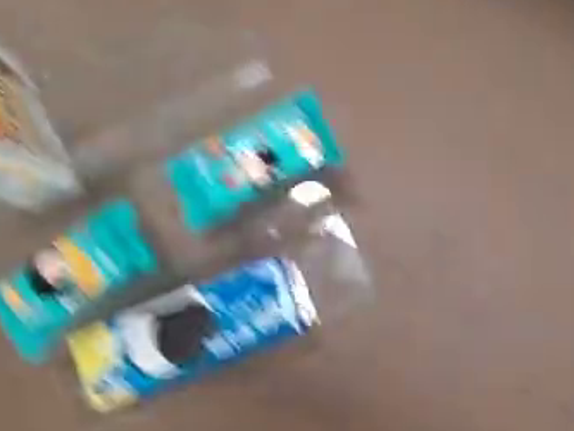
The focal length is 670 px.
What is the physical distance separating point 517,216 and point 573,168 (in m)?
0.065

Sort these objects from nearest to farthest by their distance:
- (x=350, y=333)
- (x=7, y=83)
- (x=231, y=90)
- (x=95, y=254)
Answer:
(x=7, y=83) → (x=95, y=254) → (x=350, y=333) → (x=231, y=90)

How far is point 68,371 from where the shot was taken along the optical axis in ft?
2.026

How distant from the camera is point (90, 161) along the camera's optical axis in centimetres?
63.6

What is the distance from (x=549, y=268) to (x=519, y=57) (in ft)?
0.618

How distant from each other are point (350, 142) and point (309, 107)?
0.410ft

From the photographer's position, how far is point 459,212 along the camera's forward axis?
58.3 cm

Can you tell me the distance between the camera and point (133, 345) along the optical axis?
52.4 centimetres

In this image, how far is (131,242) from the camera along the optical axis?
19.61 inches

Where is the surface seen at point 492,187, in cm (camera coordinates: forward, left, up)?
(58.1, -18.1, 2.5)

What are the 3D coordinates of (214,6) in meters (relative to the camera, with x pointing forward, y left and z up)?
(0.635, 0.063, 0.187)

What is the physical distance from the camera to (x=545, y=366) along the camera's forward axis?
557 millimetres

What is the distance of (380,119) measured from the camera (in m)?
0.602

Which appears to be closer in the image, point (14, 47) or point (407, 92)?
point (407, 92)

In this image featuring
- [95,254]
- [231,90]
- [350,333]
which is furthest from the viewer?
[231,90]

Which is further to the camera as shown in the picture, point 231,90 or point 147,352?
point 231,90

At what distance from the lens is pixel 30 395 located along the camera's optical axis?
0.620 m

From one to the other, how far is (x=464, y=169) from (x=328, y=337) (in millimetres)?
191

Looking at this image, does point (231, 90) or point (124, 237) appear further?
point (231, 90)

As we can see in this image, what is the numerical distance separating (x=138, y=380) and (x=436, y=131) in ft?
1.077

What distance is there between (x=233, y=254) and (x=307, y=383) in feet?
0.436

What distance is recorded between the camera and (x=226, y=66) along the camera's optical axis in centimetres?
62.7

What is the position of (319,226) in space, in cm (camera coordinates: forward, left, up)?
(59.8, -3.0, -1.1)
